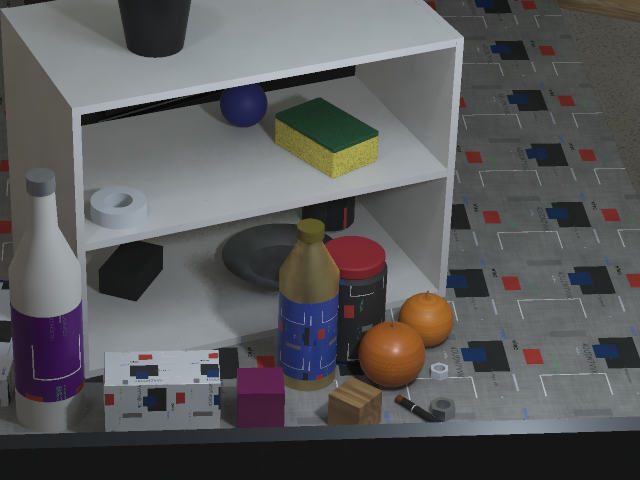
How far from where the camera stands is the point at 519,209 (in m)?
2.75

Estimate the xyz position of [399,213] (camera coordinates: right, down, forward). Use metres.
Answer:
(0.098, -0.033, 2.624)

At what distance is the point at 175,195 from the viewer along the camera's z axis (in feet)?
7.89

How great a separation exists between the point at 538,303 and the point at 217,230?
41.3cm

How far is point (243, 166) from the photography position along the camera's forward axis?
8.088 ft

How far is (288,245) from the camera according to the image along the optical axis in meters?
2.63

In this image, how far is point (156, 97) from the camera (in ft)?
7.41

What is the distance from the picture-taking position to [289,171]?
2.46 metres

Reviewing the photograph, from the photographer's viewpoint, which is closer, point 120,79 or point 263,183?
point 120,79

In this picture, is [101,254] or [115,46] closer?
[115,46]

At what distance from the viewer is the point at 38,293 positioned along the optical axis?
87.56 inches

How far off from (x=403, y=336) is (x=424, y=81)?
0.31m

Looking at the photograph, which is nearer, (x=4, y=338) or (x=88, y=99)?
(x=88, y=99)

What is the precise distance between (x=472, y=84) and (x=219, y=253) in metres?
0.59

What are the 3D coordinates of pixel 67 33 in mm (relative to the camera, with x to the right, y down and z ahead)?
(-280, -229, 2367)

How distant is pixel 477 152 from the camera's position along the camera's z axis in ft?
9.42

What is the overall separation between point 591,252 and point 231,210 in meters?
0.52
